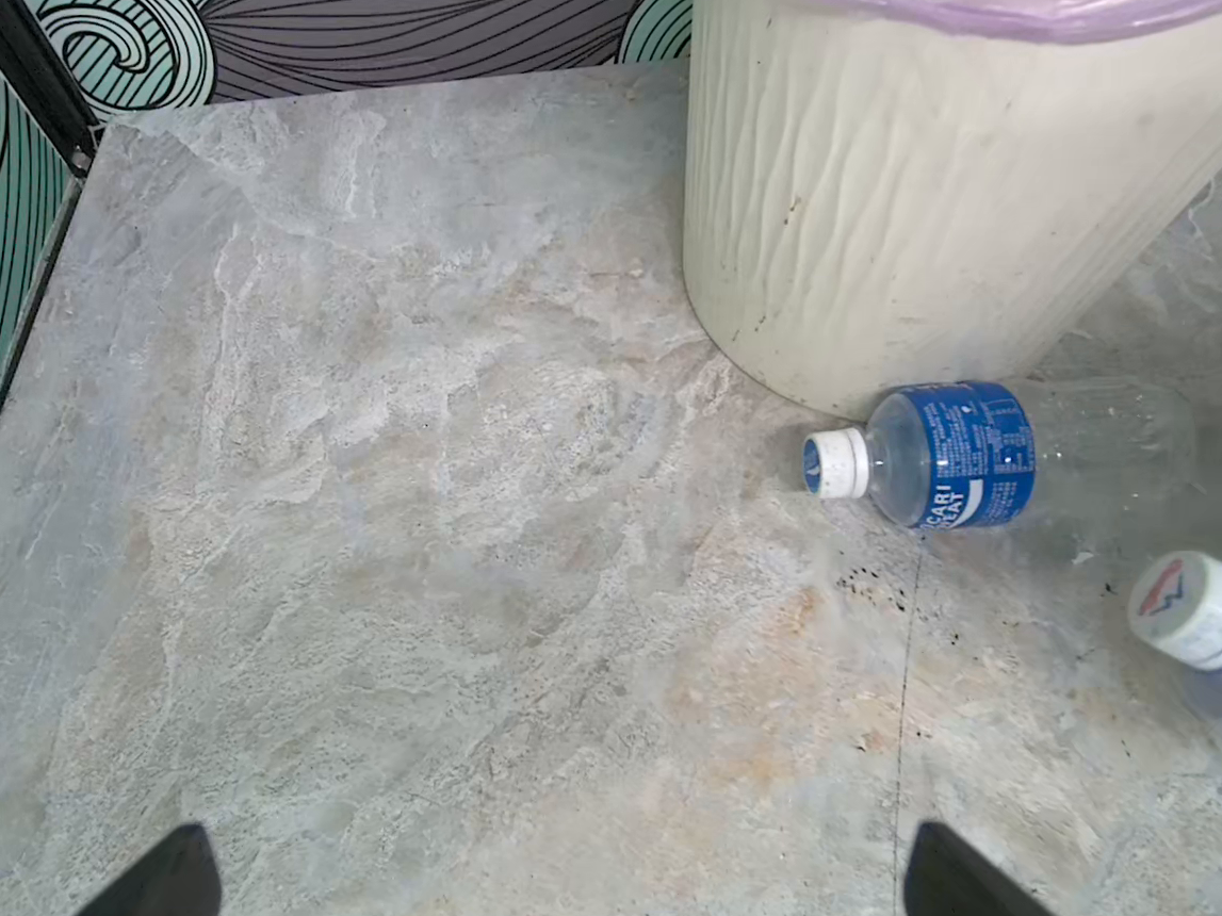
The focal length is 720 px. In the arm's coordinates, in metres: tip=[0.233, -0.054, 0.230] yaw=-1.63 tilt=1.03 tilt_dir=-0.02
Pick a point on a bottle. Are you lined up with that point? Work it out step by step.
Bottle: pixel (962, 456)
Where the gripper would land, going straight down: (586, 907)
Gap right in the picture ≈ 0.170 m
Gap up in the picture ≈ 0.155 m
Picture right, in the arm's axes = (cos(yaw), sin(yaw)) = (cos(-1.63), sin(-1.63)) = (-0.059, -0.998)
Picture up, in the arm's axes = (-sin(yaw), cos(yaw)) = (0.998, -0.059)
Move = gap right · picture right + gap up · picture up = 0.170 · (-0.059, -0.998) + 0.155 · (0.998, -0.059) = (0.145, -0.179) m
Target = tip + move = (0.233, -0.054) + (0.145, -0.179) = (0.378, -0.233) m
Distance to move = √(0.145² + (-0.179)²) = 0.230 m
Lined up (within 0.02 m)? 0.230 ≥ 0.02, so no
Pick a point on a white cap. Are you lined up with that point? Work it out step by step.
White cap: pixel (1196, 602)
Where the gripper would land, going straight down: (586, 907)
Gap right in the picture ≈ 0.193 m
Gap up in the picture ≈ 0.072 m
Picture right, in the arm's axes = (cos(yaw), sin(yaw)) = (cos(-1.63), sin(-1.63)) = (-0.059, -0.998)
Picture up, in the arm's axes = (-sin(yaw), cos(yaw)) = (0.998, -0.059)
Move = gap right · picture right + gap up · picture up = 0.193 · (-0.059, -0.998) + 0.072 · (0.998, -0.059) = (0.060, -0.197) m
Target = tip + move = (0.233, -0.054) + (0.060, -0.197) = (0.293, -0.251) m
Distance to move = √(0.060² + (-0.197)²) = 0.206 m
Lined up (within 0.02 m)? 0.206 ≥ 0.02, so no
